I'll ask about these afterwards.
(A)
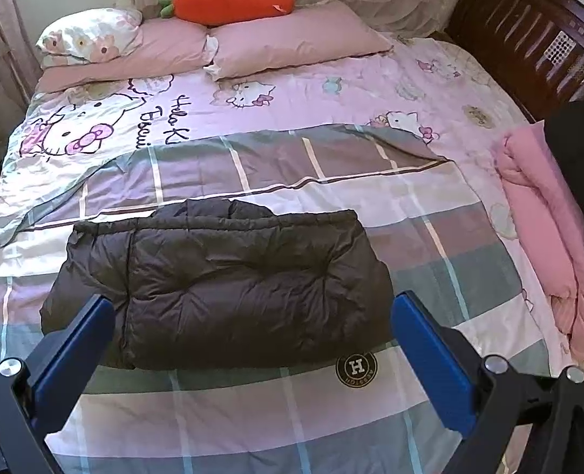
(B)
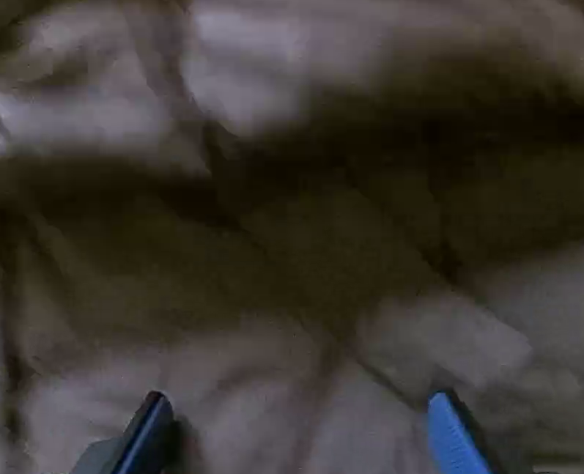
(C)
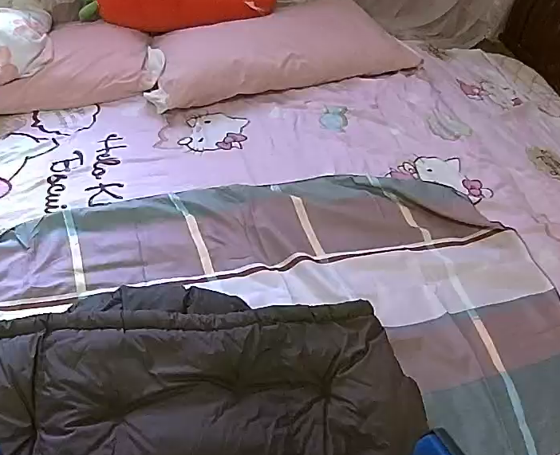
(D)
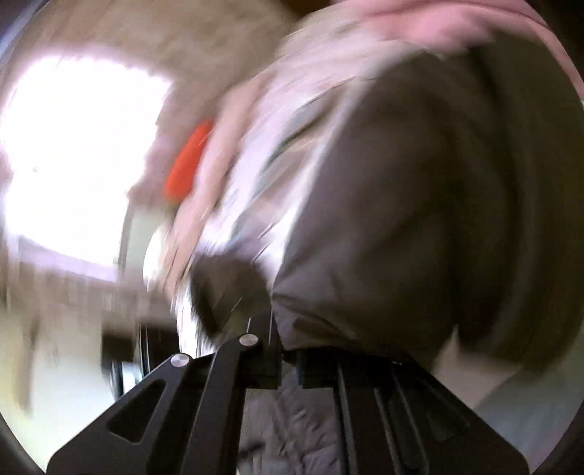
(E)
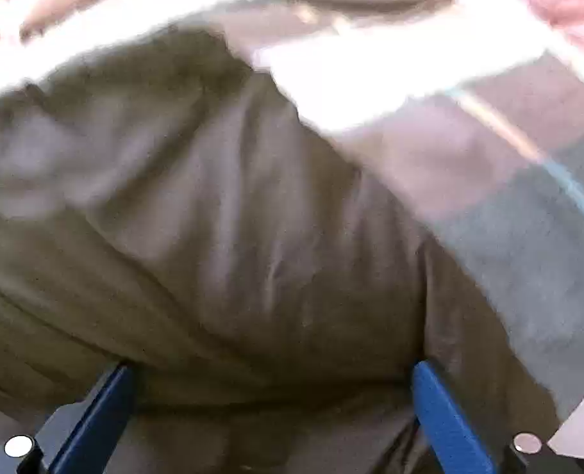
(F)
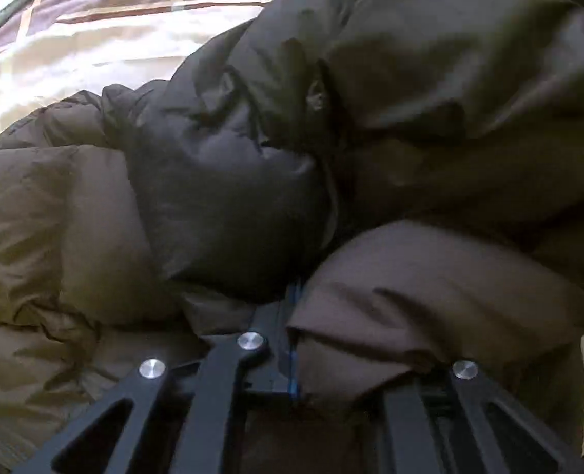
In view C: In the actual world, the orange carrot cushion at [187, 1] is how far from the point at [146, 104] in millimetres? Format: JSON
{"answer_mm": 340}
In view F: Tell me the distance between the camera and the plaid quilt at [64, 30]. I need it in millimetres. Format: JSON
{"answer_mm": 217}
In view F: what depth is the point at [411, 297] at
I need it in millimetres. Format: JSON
{"answer_mm": 70}
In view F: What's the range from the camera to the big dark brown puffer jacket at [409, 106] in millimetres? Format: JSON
{"answer_mm": 79}
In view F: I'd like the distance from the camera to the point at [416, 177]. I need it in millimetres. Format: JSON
{"answer_mm": 85}
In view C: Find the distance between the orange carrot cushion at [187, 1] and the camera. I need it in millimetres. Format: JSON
{"answer_mm": 1197}
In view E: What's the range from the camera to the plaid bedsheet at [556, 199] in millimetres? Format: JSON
{"answer_mm": 292}
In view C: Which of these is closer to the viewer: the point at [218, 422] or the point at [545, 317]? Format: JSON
{"answer": "point at [218, 422]"}
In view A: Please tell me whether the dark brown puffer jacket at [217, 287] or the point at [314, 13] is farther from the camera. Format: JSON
{"answer": "point at [314, 13]"}
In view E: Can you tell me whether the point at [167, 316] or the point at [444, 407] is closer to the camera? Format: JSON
{"answer": "point at [444, 407]"}
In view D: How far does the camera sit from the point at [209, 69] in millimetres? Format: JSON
{"answer_mm": 919}
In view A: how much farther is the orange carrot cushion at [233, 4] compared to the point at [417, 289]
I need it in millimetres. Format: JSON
{"answer_mm": 343}
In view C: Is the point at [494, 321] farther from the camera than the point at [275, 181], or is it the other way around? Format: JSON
{"answer": "point at [275, 181]"}
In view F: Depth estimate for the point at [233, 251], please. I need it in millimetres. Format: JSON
{"answer_mm": 106}
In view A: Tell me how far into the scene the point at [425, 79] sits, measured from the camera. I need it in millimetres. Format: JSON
{"answer_mm": 1134}
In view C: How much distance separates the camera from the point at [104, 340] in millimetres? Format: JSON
{"answer_mm": 513}
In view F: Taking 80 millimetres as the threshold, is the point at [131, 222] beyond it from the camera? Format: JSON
{"answer": true}
